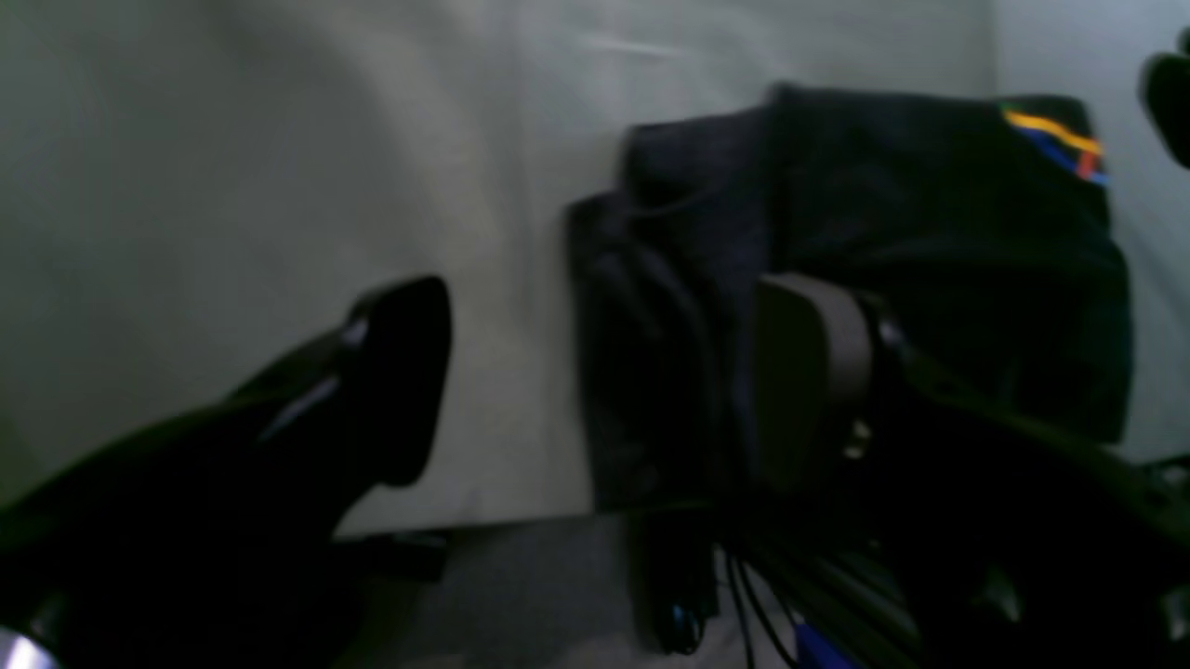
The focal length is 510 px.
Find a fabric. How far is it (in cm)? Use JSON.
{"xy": [886, 193], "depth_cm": 22.1}
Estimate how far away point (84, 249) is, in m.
0.197
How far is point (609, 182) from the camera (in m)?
0.229
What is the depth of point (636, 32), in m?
0.231
